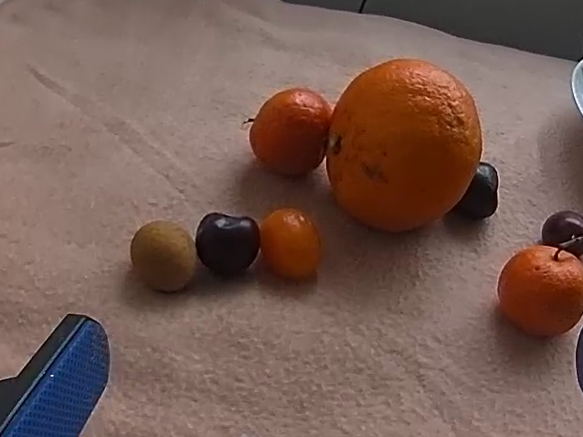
Q: If you scatter-plot the objects' pixel coordinates on matplotlib's default y-up axes without inverting them, which of the brown longan or the large orange @ [405, 145] is plotted higher? Return JSON.
A: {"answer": "the brown longan"}
Q: Would rotating the camera to the left push the large orange @ [405, 145] further from the centre of view? Return JSON.
A: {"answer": "yes"}
Q: Would rotating the camera to the right push the brown longan further from the centre of view? Return JSON.
A: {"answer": "yes"}
Q: Would a gripper nudging the brown longan straight to the image's vertical midline push it right or left? Return JSON.
A: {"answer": "right"}
Q: Which edge should a side-to-side scan start from, left or right, if the kumquat is meant to come after the large orange @ [405, 145]? Return JSON.
A: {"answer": "right"}
Q: If the screen darkens row by row starting at the bottom, which of the kumquat or the large orange @ [405, 145] goes dark first? Return JSON.
A: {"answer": "the kumquat"}
